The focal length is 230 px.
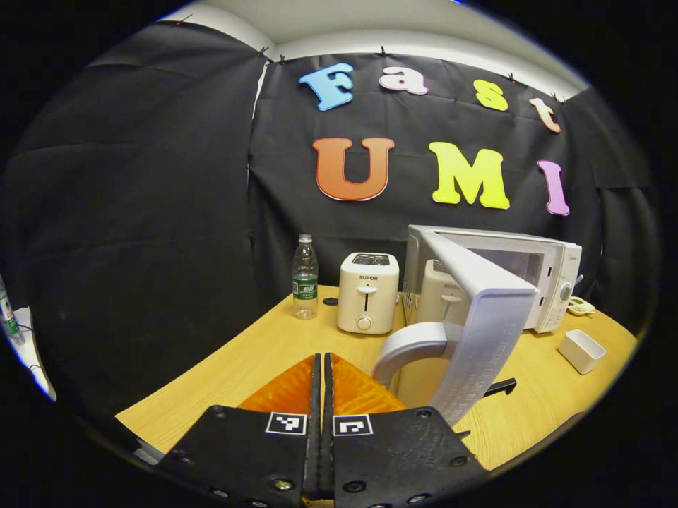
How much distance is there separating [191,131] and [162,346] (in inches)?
31.57

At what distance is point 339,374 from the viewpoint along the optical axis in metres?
0.110

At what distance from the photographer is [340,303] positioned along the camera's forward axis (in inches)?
17.42

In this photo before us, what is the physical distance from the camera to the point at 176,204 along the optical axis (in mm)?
536

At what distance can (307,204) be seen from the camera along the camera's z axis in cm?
79.0

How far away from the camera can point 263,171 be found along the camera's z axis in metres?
0.764

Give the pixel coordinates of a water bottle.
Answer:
[306,276]

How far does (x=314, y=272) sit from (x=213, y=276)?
41.7 cm

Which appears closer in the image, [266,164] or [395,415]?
[395,415]

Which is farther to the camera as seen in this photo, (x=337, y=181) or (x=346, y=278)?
(x=337, y=181)

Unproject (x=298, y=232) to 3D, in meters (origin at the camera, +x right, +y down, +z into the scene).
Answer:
(-0.145, -0.088, 0.797)

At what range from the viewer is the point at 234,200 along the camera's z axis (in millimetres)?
719

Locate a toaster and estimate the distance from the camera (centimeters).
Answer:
(367, 302), 41.9 centimeters

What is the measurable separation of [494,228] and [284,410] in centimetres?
92.3

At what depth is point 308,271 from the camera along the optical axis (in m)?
0.479

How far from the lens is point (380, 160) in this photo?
29.79 inches

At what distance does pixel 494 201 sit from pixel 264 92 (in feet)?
3.609

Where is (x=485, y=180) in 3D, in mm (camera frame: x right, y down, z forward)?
(577, -329, 707)

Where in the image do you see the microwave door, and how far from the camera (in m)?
(483,317), 0.085 m

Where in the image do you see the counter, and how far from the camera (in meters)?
[250, 360], 0.305 meters
